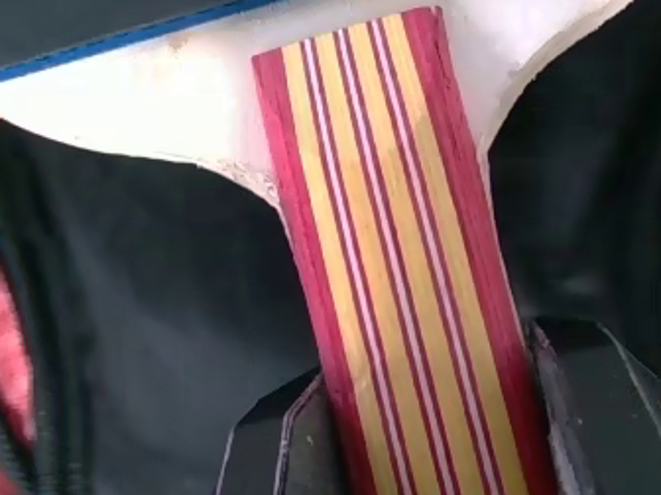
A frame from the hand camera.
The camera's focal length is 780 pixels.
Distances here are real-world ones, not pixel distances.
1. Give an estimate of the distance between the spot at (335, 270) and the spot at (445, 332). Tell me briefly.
0.6 in or so.
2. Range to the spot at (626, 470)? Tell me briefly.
I'd say 2.4 in.
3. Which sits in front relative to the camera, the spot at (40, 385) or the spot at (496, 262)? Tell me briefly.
Going with the spot at (496, 262).
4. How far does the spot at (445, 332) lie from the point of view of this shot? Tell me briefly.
Looks like 3.5 in.
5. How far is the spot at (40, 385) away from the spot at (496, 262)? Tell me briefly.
Approximately 3.7 in.
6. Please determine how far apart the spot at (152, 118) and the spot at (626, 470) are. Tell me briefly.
Around 2.9 in.
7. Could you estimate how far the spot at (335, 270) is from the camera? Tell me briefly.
It's 3.6 in away.
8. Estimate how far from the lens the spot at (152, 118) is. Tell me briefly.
It's about 4.1 in away.
